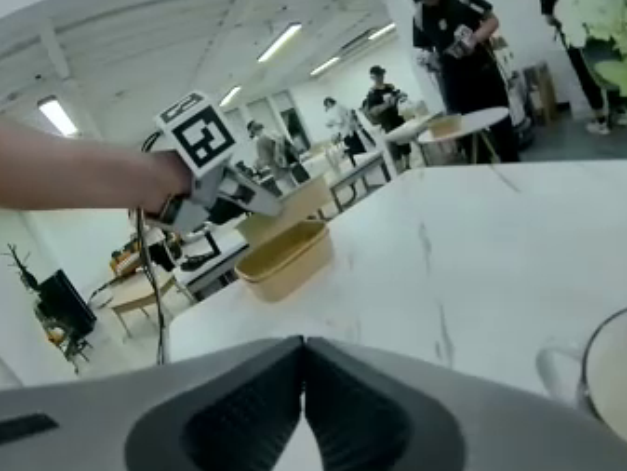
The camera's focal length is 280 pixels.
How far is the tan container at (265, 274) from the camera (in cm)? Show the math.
Physical span ~ 15.5 cm
Edges: (247, 286), (328, 237)
Apparent span = sqrt((328 - 247)**2 + (286 - 237)**2) = 95 px
Depth = focal length * physical span / apparent span = 280 * 15.5 / 95 = 45.7 cm
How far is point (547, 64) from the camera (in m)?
2.56
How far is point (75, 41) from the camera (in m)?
1.90
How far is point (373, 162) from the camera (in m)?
2.48
